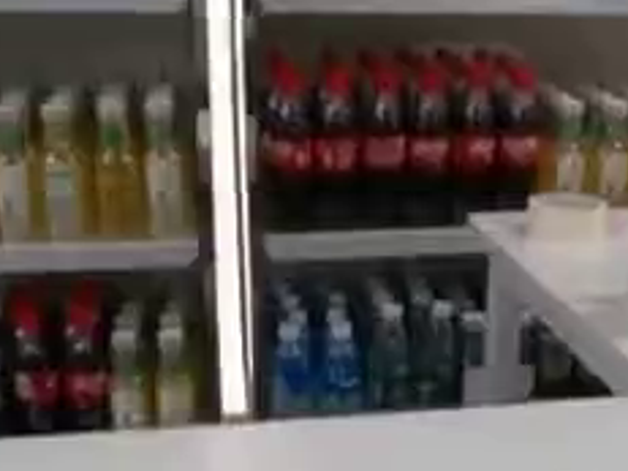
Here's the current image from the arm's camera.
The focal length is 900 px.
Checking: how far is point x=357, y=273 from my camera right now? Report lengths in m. 1.597 metres.
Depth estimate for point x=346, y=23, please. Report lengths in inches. 64.0 inches.
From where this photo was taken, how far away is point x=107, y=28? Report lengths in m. 1.639 metres.
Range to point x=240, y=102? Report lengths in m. 1.191 metres.
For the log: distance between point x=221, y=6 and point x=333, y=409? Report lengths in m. 0.643 metres.
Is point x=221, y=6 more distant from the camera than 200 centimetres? No.
